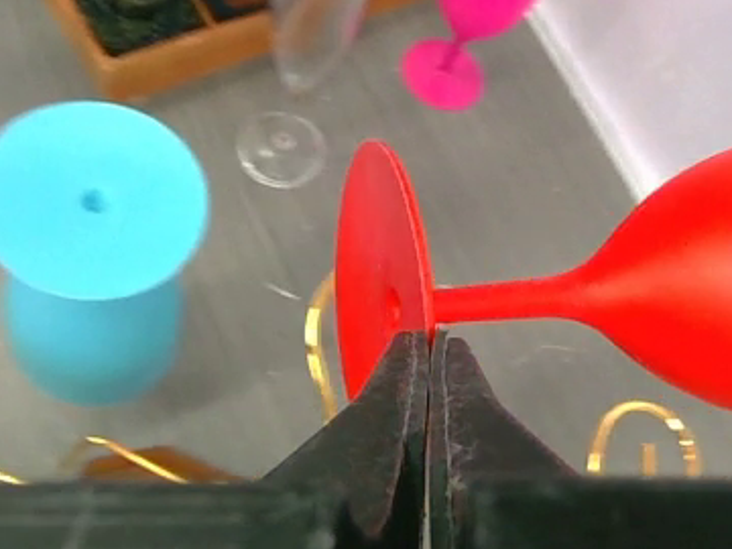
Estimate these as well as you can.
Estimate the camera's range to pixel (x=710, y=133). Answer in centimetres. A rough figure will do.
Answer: 63 cm
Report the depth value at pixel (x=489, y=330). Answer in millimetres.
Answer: 615 mm
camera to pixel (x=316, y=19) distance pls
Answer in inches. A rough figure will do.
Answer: 18 in
